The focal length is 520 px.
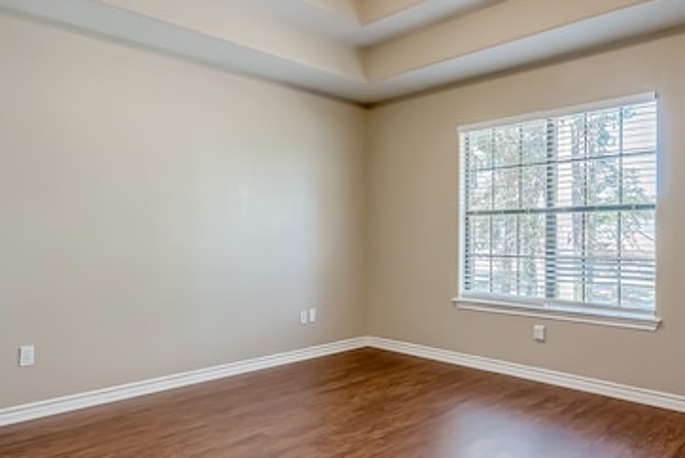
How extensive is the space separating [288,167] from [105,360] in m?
2.14

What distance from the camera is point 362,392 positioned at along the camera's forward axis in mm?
4003

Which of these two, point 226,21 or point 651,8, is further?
point 226,21

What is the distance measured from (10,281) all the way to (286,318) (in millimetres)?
2107

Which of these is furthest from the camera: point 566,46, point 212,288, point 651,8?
point 212,288

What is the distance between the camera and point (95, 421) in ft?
12.2

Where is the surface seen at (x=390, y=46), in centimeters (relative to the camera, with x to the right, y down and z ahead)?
(44, -160, 453)

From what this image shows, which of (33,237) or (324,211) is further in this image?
(324,211)

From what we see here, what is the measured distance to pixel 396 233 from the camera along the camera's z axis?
537 centimetres

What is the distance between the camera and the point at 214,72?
15.1 ft

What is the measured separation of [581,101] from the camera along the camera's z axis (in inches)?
149

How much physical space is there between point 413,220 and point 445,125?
0.99 metres

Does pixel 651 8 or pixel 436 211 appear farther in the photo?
pixel 436 211

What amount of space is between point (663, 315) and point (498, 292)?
58.2 inches

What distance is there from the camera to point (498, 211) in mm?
4520

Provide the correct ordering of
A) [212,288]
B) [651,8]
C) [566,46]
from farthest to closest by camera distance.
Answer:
[212,288]
[566,46]
[651,8]

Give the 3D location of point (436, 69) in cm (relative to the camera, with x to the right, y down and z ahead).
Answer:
(80, -135, 432)

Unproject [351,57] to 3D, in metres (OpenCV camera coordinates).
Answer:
(0.10, -1.53, 4.69)

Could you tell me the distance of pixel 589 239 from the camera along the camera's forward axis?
12.4 ft

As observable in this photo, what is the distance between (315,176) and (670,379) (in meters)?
3.54

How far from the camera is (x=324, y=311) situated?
211 inches

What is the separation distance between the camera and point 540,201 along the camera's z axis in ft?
13.7

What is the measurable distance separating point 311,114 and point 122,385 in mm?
2791
